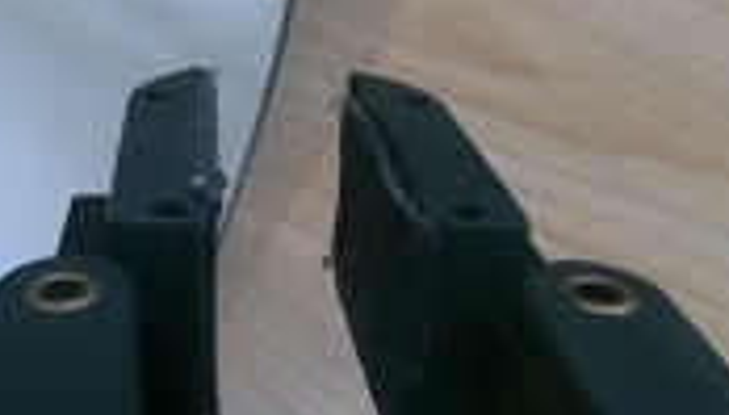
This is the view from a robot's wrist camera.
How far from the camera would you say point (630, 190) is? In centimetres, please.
19.9 centimetres.
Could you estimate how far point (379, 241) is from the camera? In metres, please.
It's 0.091 metres away.
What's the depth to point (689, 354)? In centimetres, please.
The camera is 6.8 centimetres from point (689, 354).
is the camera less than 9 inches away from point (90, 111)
Yes
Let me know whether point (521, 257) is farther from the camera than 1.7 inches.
Yes
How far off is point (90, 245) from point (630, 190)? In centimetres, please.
Straight line: 14.2 centimetres.
